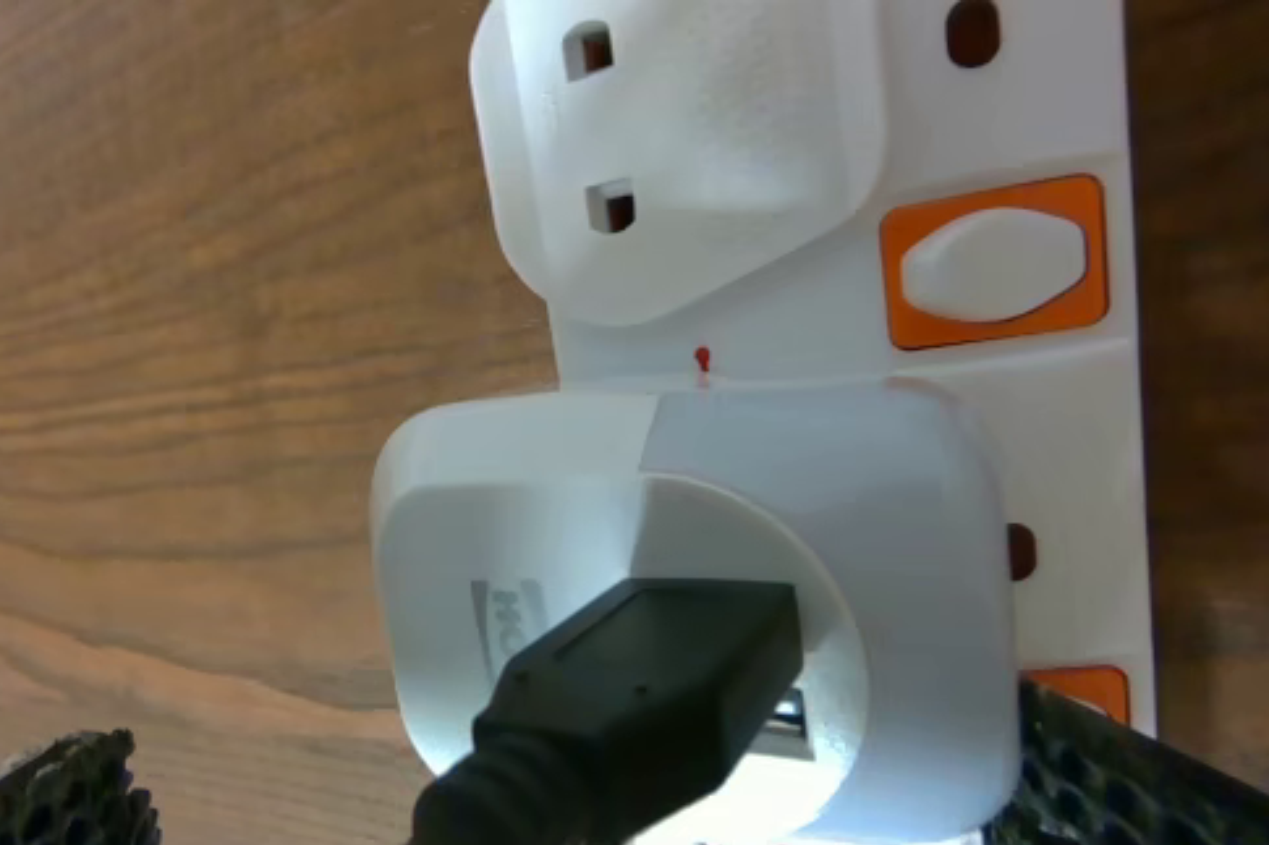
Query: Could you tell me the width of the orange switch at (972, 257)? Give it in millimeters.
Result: I'd put it at 15 millimeters.
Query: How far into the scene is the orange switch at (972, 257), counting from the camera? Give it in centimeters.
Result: About 8.7 centimeters from the camera.
